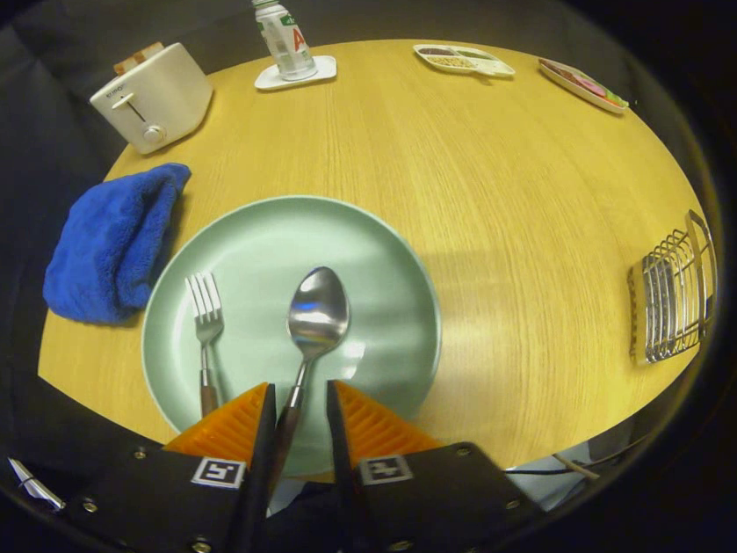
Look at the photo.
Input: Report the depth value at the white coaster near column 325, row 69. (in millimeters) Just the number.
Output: 359
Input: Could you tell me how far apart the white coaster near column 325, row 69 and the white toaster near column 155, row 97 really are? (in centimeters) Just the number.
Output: 27.9
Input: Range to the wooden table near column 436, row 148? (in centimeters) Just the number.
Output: 25.5
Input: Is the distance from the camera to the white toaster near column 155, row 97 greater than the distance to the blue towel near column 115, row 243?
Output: Yes
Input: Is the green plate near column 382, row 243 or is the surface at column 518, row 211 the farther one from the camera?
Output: surface at column 518, row 211
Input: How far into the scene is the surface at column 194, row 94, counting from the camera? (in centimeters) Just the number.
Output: 29.9
